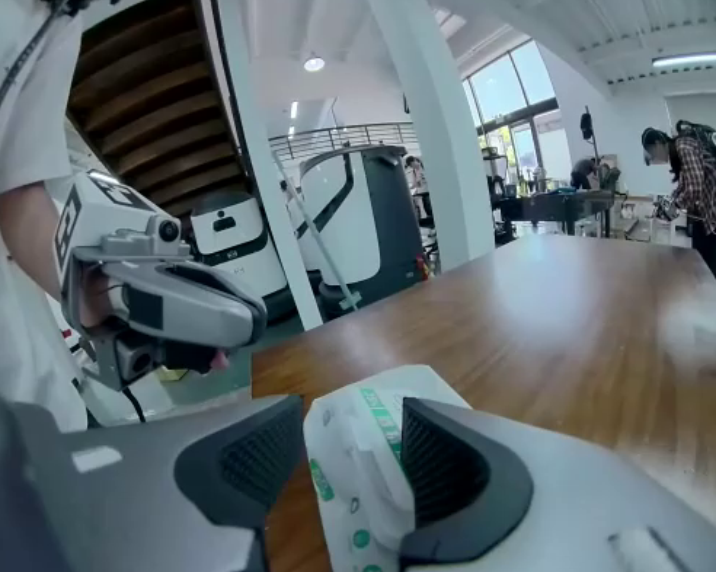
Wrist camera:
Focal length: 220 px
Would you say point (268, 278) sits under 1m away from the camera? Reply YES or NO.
NO
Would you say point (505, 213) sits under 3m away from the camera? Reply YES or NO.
YES
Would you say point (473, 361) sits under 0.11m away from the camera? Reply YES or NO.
NO
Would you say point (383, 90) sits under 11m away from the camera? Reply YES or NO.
YES
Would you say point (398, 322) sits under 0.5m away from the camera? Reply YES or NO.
YES
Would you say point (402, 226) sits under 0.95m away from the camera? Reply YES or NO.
NO
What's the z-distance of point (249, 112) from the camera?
0.76m
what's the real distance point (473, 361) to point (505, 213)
1.46m
